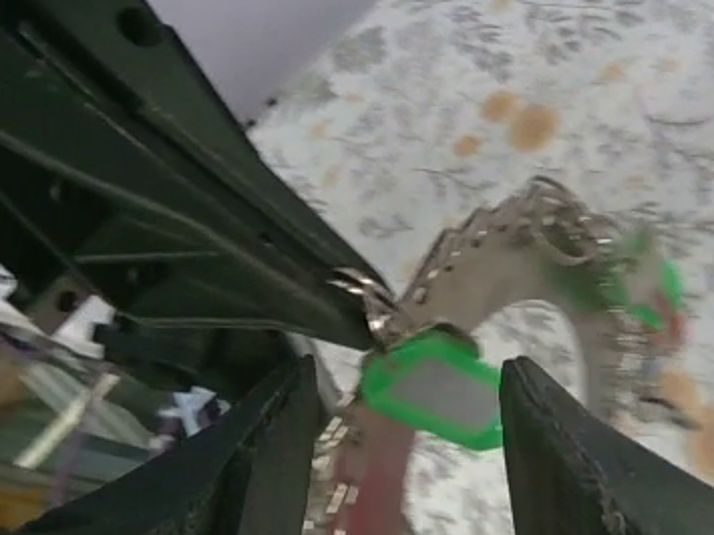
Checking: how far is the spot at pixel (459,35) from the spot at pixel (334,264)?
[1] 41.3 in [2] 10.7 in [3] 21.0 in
3
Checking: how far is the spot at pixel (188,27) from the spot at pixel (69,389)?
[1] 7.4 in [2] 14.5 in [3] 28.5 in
2
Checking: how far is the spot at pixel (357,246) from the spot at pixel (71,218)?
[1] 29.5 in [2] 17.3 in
2
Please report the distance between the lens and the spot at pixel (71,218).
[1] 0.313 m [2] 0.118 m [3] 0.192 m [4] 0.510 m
3
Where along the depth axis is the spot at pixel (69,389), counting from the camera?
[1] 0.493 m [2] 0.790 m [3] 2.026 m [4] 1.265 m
2
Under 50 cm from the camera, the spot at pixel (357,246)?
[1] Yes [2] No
2
